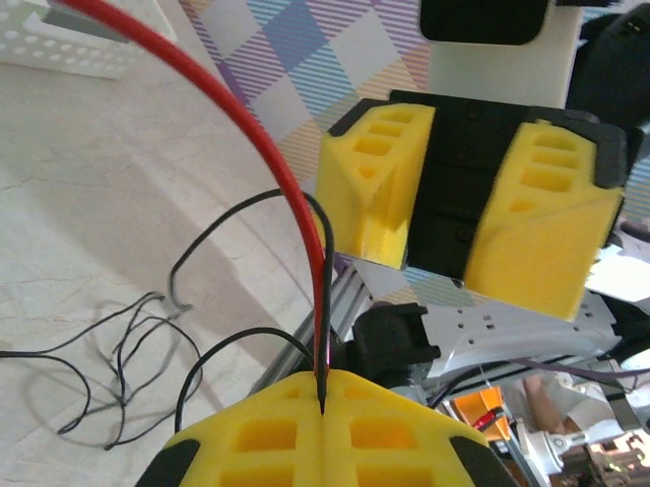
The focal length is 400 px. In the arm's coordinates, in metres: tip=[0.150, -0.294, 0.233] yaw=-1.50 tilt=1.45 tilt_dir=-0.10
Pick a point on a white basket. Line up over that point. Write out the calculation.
White basket: at (33, 43)
Spot straight below the gripper: below the picture
Gap right in the picture ≈ -0.145 m
Gap up in the picture ≈ 0.279 m
Picture right, in the arm's axes = (cos(yaw), sin(yaw)) = (cos(-1.50), sin(-1.50)) = (0.071, -0.997)
Picture up, in the arm's axes = (-sin(yaw), cos(yaw)) = (0.997, 0.071)
Move = gap right × picture right + gap up × picture up = -0.145 × (0.071, -0.997) + 0.279 × (0.997, 0.071) = (0.268, 0.164) m
Goal = tip + move = (0.150, -0.294) + (0.268, 0.164) = (0.418, -0.130) m
Distance to move = √(0.268² + 0.164²) = 0.314 m
Lined up before moving (within 0.02 m)? 0.314 ≥ 0.02, so no
